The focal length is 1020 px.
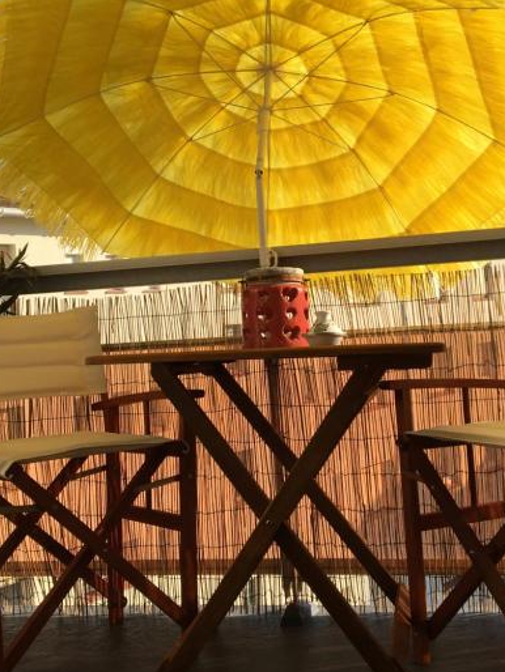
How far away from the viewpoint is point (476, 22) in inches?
140

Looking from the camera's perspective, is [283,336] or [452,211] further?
[452,211]

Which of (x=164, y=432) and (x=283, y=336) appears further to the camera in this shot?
(x=164, y=432)

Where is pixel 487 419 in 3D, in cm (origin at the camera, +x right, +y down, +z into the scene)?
(82, 29, 354)

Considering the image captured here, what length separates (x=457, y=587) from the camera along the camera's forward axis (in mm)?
2627

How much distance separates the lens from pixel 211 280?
3.64m

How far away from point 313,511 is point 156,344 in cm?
83

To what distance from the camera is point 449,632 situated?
3100 millimetres

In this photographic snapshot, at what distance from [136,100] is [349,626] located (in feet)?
7.39

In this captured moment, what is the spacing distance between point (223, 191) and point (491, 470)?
57.0 inches

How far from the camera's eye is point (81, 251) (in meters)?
3.76

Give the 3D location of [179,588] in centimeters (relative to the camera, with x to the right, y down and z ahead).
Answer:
(-26, 92, 372)

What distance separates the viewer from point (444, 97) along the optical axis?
3.71 m

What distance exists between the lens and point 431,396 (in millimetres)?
3564

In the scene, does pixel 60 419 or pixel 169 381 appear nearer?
pixel 169 381

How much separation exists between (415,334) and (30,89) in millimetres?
1643

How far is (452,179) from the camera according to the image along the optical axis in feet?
12.2

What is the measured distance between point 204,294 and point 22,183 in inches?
30.9

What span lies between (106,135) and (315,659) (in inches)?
80.7

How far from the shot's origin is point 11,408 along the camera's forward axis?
3.78m

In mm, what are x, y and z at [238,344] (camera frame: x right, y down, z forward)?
(-49, 30, 3658)
